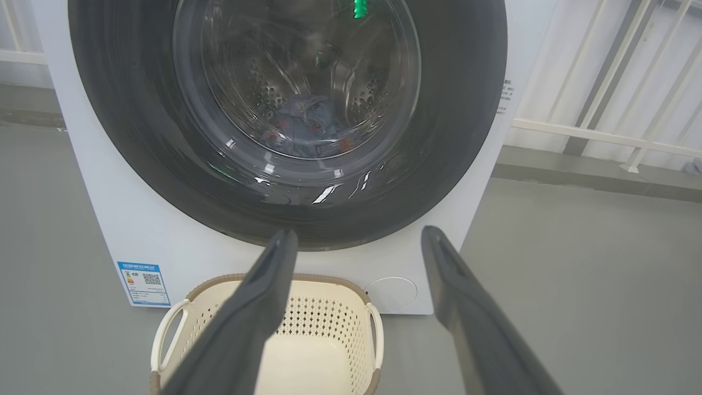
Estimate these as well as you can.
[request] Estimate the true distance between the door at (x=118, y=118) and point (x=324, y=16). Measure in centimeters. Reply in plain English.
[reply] 26.7 centimeters
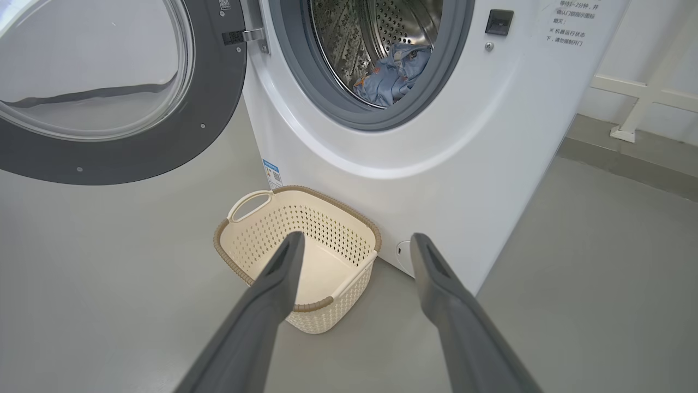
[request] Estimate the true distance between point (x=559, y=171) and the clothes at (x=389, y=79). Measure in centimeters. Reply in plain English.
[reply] 72.5 centimeters
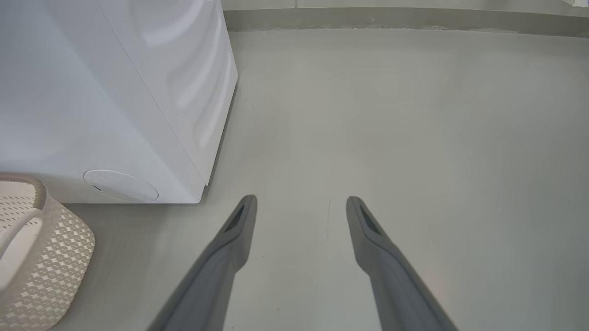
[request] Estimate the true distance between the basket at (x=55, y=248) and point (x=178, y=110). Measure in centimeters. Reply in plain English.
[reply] 26.2 centimeters
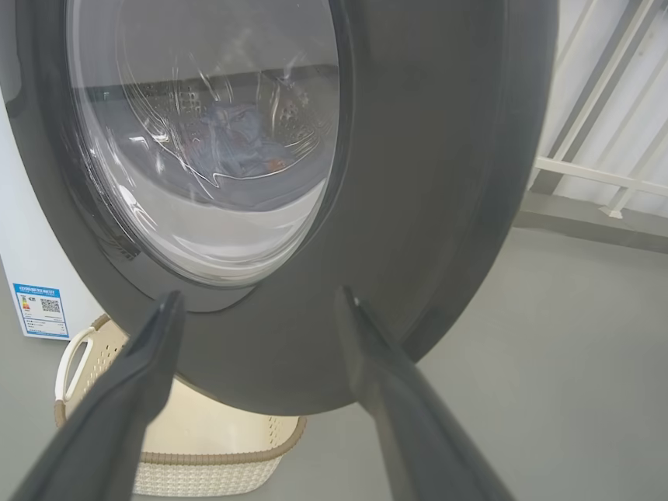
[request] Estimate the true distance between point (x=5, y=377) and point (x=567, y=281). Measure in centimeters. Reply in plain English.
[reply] 136.8 centimeters
